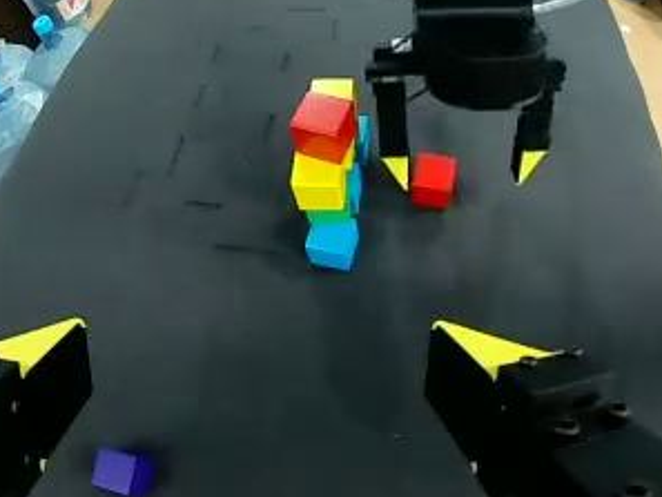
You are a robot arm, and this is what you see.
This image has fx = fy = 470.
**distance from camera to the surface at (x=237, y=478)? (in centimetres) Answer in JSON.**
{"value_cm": 29.4}

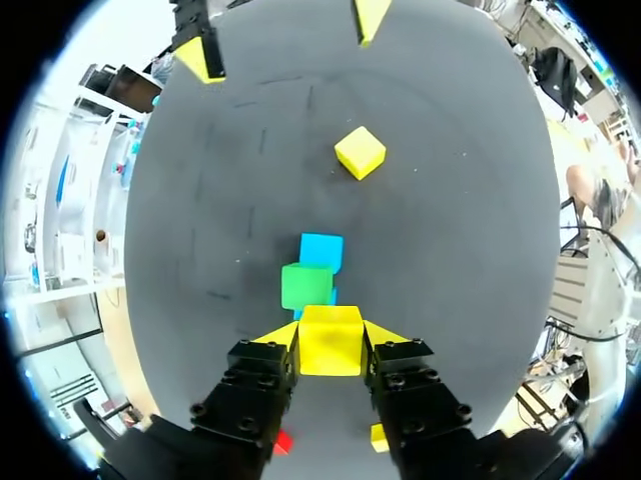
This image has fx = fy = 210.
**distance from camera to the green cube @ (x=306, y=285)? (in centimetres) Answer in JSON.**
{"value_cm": 13.5}

